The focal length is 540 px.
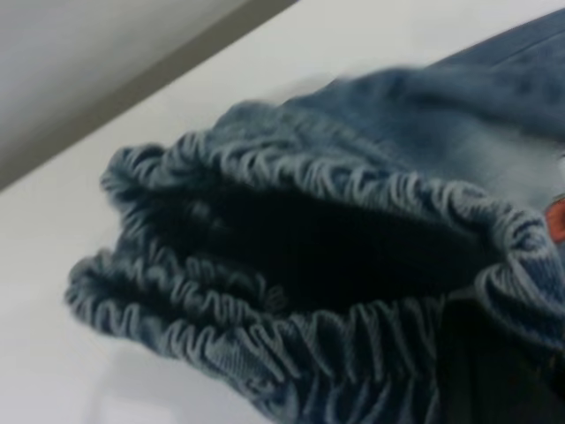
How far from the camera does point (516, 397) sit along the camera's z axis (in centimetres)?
8.8

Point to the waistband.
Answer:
(308,167)

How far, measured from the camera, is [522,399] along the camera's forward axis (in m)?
0.088

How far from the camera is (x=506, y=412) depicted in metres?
0.084

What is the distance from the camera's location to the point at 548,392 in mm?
92
